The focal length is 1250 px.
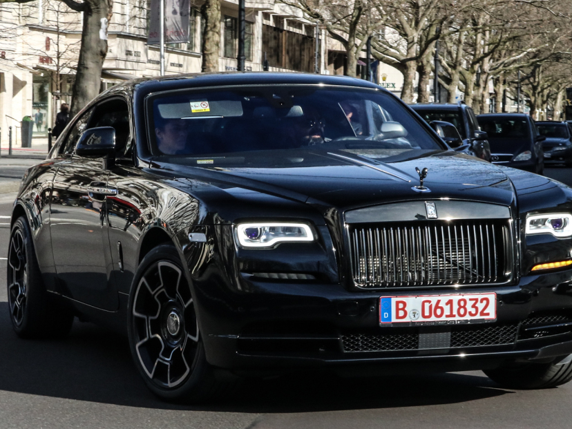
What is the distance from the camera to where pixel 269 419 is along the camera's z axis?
5589 mm

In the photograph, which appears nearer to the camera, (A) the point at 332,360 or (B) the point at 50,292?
(A) the point at 332,360

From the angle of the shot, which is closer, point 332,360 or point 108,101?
point 332,360

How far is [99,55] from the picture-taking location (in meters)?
26.4

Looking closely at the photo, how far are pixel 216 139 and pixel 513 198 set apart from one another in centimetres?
175

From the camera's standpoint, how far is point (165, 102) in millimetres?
6847

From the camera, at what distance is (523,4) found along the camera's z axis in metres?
52.2

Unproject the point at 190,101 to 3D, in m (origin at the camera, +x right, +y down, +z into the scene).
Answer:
(-0.52, -0.61, 6.81)

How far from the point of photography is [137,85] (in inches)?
280

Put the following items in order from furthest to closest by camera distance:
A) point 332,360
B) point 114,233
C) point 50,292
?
point 50,292 > point 114,233 > point 332,360

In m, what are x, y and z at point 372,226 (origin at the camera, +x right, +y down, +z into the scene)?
(0.37, 0.05, 5.31)

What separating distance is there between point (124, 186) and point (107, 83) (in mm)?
47990

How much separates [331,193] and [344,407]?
42.7 inches

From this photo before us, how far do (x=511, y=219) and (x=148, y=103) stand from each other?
7.64ft

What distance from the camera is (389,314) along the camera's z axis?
5.26 metres

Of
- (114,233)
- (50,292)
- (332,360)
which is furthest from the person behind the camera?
(50,292)

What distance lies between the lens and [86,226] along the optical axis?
22.8ft

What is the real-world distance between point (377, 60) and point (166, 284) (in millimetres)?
44852

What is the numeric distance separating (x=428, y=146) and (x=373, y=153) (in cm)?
58

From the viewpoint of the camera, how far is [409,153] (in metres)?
6.46

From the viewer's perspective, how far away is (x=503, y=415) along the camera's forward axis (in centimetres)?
567

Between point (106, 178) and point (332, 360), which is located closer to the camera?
point (332, 360)

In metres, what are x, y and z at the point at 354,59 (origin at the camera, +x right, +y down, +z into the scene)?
(2.28, -5.16, 41.49)
